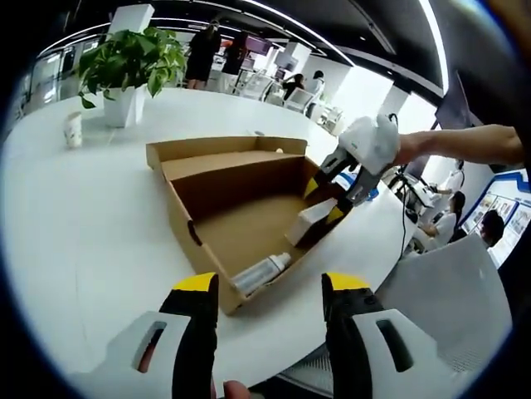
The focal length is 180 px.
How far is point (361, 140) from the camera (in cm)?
19.3
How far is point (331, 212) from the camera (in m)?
0.286
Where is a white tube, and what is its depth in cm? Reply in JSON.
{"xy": [260, 272], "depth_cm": 20.6}
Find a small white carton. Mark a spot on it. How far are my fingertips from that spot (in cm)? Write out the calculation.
Where the fingertips would meet: pixel (268, 265), depth ≈ 12.4 cm
Small white carton: pixel (310, 220), depth ≈ 25.9 cm
Ahead = object depth − fingertip depth = 25.9 − 12.4 = 13.5 cm
Right of the fingertips ≈ 6.1 cm
Down from the fingertips ≈ -1.6 cm
Total distance = √(ahead² + right² + down²) = √(13.5² + 6.1² + (-1.6)²) = 14.9 cm
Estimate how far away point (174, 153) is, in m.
0.300
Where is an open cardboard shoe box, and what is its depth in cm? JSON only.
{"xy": [217, 184], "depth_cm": 24.4}
